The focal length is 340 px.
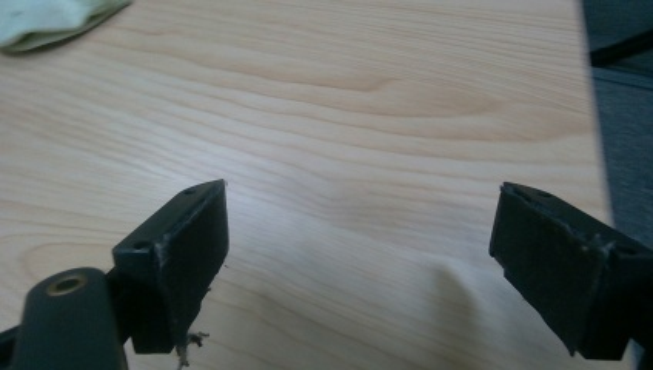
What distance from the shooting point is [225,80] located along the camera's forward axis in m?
0.170

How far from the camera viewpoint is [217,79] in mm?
170

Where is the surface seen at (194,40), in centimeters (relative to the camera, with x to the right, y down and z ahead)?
(-7.4, -8.2, 18.9)

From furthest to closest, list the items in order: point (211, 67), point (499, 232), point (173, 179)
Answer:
point (211, 67) > point (173, 179) > point (499, 232)

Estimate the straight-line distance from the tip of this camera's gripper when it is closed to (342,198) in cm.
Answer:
2.0

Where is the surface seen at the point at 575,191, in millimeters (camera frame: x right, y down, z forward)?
(99, 3, 132)

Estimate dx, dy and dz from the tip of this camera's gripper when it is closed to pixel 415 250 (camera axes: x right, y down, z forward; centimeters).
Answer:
(2.3, 1.7, 0.7)

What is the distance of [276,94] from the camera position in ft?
0.537

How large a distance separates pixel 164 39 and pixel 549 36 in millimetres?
219

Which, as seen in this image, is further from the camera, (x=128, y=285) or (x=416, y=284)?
(x=416, y=284)

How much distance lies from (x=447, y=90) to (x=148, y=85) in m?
0.150

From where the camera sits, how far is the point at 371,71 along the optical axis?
6.79 inches

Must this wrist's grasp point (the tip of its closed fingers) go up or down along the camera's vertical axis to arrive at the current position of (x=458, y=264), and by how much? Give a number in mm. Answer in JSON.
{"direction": "down", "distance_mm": 21}

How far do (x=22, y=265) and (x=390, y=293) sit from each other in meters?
0.130

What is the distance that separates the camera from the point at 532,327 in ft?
0.345

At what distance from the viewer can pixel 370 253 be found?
11.9 cm

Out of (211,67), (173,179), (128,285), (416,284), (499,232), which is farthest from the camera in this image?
(211,67)

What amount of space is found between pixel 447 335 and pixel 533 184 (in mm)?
72

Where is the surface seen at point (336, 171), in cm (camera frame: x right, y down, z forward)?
(0.4, -0.5, 13.8)

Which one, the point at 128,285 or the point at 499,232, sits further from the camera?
the point at 499,232

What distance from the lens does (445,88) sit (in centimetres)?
16.5

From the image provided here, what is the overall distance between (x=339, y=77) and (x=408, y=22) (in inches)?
2.54

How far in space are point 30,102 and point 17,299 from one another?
0.108 metres

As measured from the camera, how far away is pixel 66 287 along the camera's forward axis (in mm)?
60

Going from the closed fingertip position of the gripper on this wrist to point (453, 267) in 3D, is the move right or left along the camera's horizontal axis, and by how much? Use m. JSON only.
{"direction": "right", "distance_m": 0.036}

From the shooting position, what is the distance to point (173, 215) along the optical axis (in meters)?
0.073

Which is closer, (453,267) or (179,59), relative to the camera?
(453,267)
